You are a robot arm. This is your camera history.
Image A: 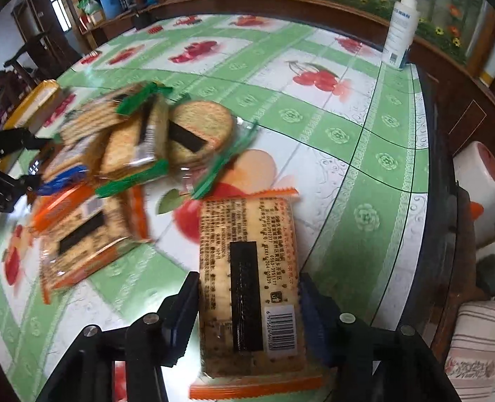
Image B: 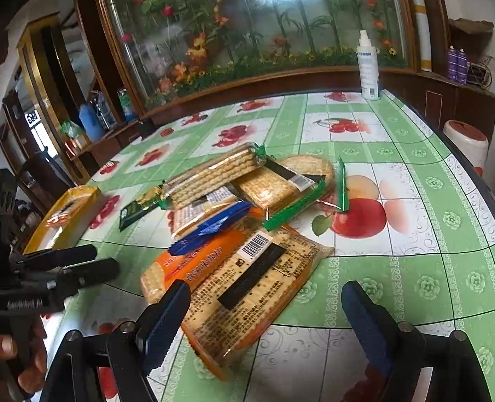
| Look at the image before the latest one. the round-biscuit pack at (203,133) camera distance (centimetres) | 17.0 |
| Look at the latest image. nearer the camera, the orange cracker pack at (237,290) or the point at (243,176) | orange cracker pack at (237,290) |
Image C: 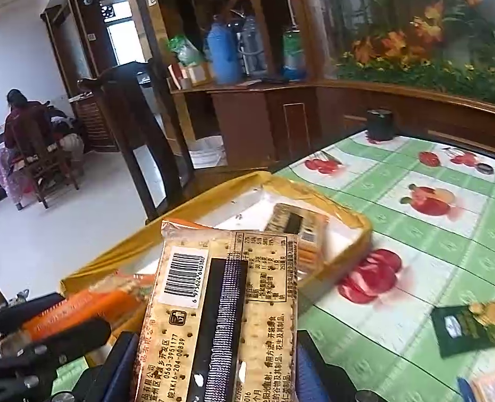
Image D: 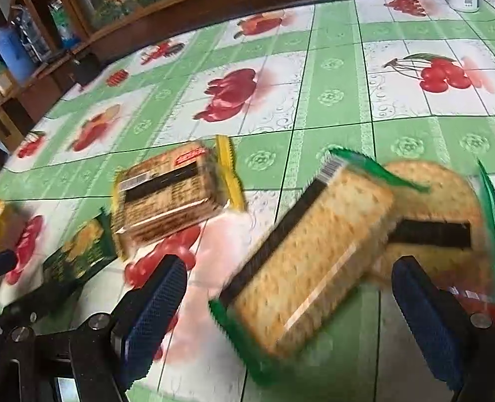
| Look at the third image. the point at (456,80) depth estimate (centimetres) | 100.8 |
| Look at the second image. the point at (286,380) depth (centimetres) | 9.7 |
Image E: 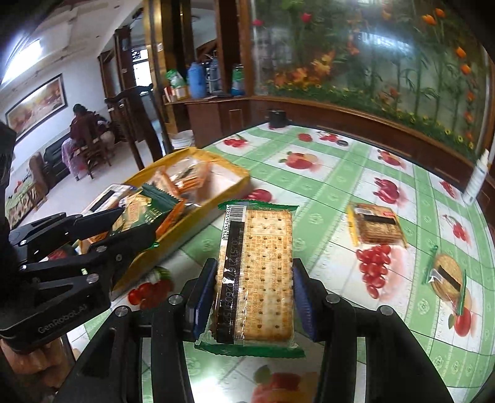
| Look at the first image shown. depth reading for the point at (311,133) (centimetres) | 18.7 |
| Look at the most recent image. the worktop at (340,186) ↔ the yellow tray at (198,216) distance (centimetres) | 26.2 |
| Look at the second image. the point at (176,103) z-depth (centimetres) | 127.7 |
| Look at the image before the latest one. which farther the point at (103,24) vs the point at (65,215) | point at (103,24) |
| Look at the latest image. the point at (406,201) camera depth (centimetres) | 29.0 |
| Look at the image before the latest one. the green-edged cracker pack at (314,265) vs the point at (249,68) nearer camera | green-edged cracker pack at (314,265) |
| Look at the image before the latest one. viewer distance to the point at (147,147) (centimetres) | 28.6 |
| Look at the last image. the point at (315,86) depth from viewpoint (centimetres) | 101.9 |
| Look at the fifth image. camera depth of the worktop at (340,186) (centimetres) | 33.4 |
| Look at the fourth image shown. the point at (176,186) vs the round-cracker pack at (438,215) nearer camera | round-cracker pack at (438,215) |
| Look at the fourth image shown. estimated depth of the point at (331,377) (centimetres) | 11.9 |
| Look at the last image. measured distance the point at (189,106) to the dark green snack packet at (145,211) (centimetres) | 173.0 |
